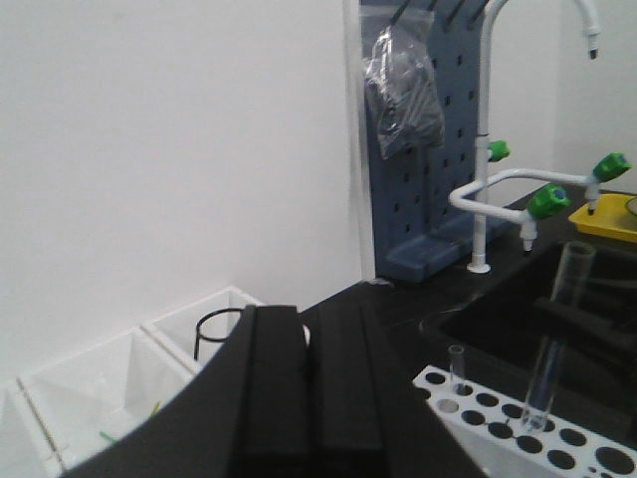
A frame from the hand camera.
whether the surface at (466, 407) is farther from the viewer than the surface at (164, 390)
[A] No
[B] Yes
[A]
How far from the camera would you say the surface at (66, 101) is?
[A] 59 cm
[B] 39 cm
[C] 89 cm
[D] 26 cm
[A]
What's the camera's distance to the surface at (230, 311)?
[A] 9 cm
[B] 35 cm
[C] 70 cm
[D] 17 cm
[C]
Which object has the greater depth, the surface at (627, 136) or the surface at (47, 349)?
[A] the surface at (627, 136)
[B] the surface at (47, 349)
[A]
